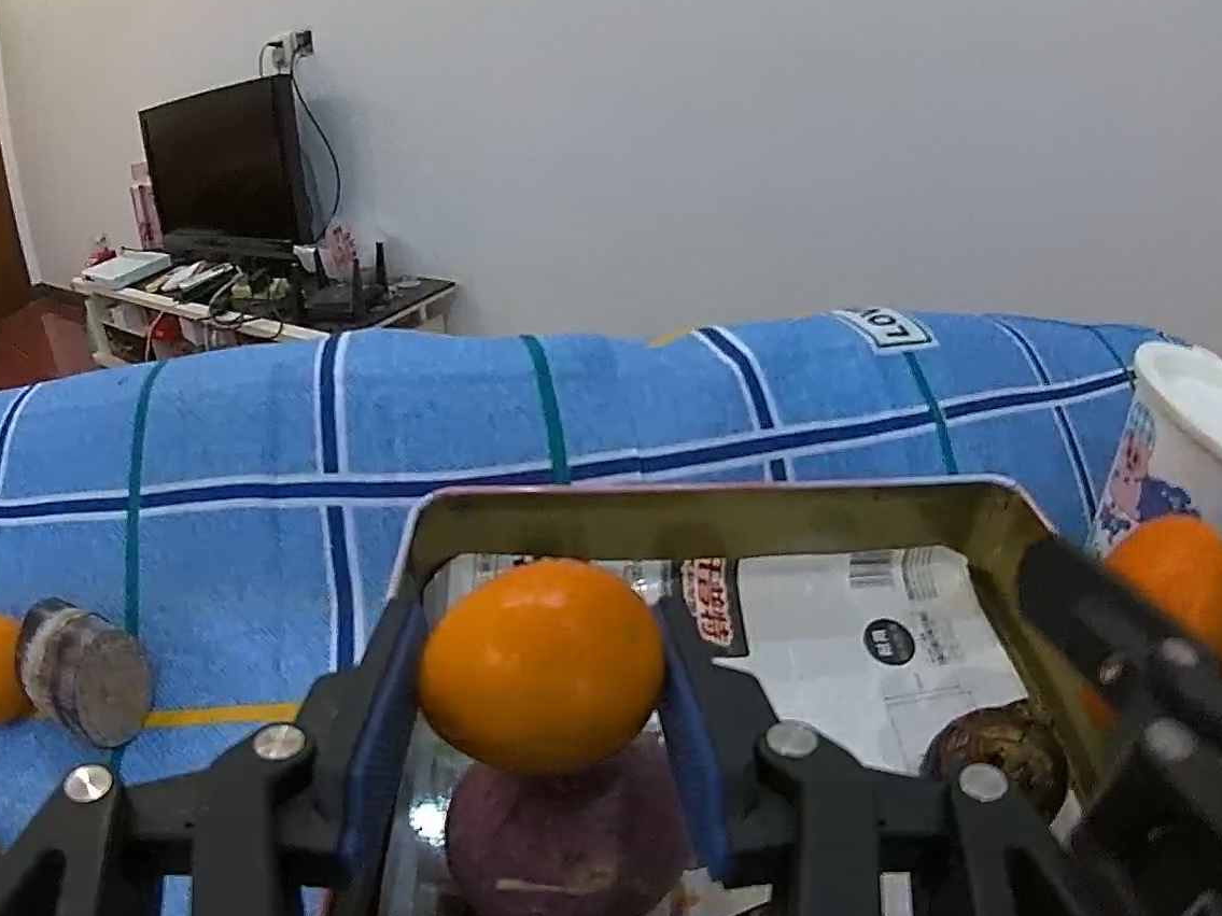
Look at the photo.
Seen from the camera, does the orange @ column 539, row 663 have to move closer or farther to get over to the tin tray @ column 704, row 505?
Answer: farther
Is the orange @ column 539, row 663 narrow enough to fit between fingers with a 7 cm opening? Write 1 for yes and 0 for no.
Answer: 1
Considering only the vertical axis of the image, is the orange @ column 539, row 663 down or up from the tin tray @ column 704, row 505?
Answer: down
